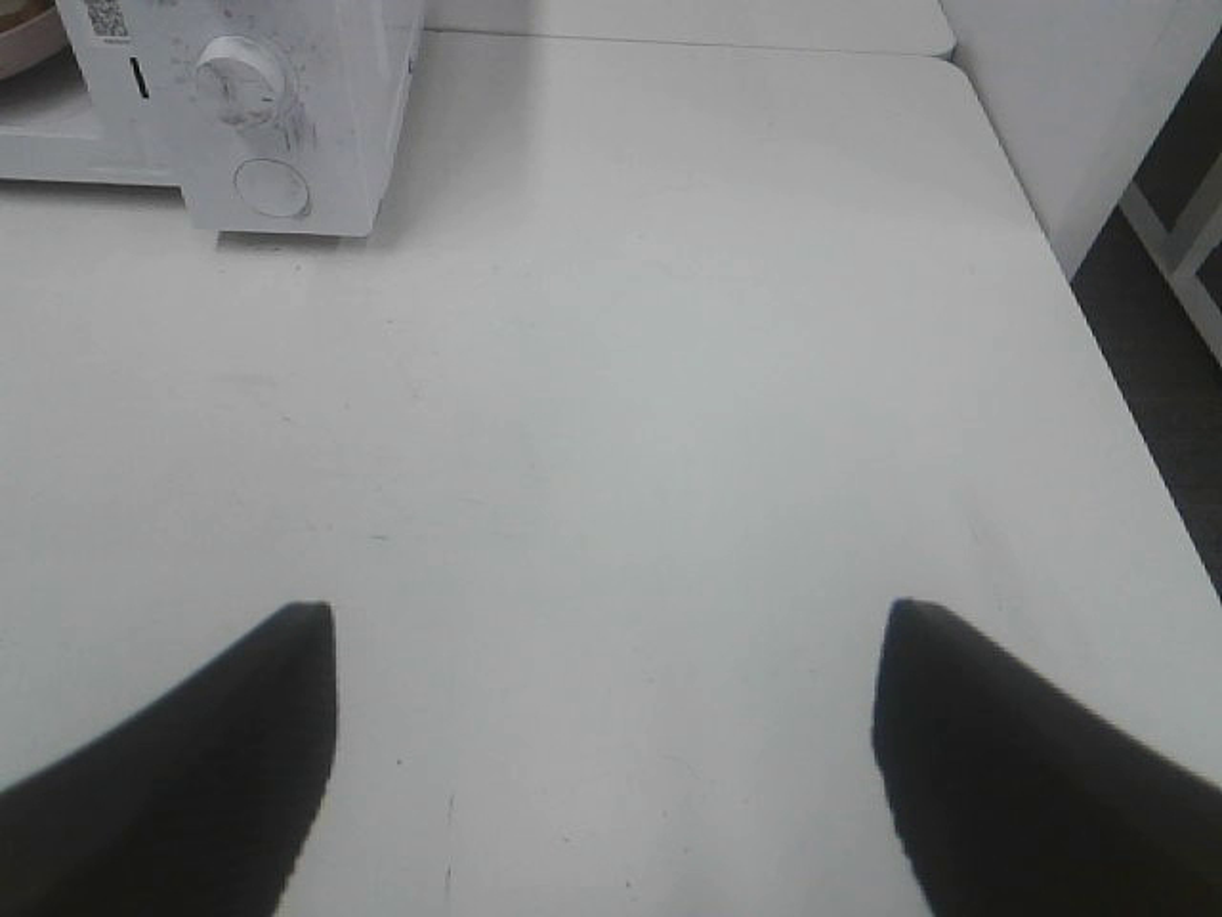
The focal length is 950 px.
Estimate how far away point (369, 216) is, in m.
0.497
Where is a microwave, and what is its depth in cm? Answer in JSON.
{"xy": [260, 106], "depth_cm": 42.8}
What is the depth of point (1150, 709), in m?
0.377
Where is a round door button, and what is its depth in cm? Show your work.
Pixel: (273, 190)
Edges: (235, 188), (308, 188)
Size in pixels = 308 − 235 = 73 px
Real size ≈ 3.6 cm
Distance from the camera = focal length × real size ÷ size in pixels = 950 × 3.6 ÷ 73 = 46.8 cm
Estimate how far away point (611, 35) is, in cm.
68.3
